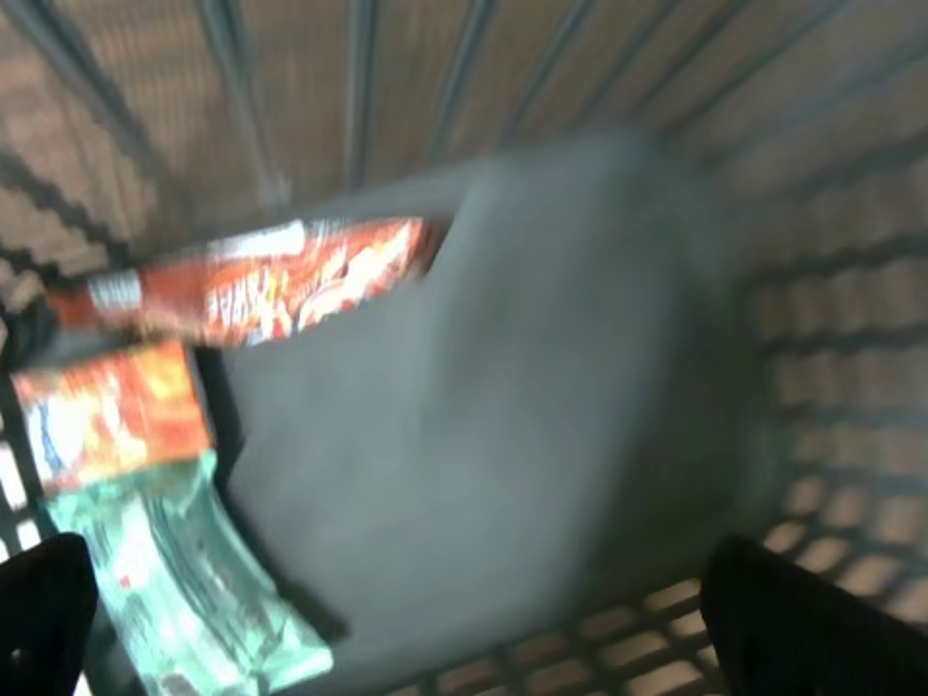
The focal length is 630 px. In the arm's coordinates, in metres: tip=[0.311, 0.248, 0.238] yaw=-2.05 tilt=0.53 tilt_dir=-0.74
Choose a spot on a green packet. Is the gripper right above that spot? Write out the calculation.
Green packet: at (219, 638)
Spot straight below the gripper: (327, 442)
Gap right in the image: about -0.047 m
Gap up in the image: about -0.085 m
Image right, in the arm's axes = (cos(yaw), sin(yaw)) = (cos(-2.05), sin(-2.05)) = (-0.461, -0.887)
Image up, in the arm's axes = (-sin(yaw), cos(yaw)) = (0.887, -0.461)
Move = gap right * image right + gap up * image up = -0.047 * (-0.461, -0.887) + (-0.085) * (0.887, -0.461) = (-0.054, 0.081) m
New position = tip + move = (0.311, 0.248) + (-0.054, 0.081) = (0.257, 0.329) m
Length of the move = sqrt((-0.054)^2 + 0.081^2) = 0.097 m
Lined up (within 0.02 m)? 0.097 >= 0.02, so no
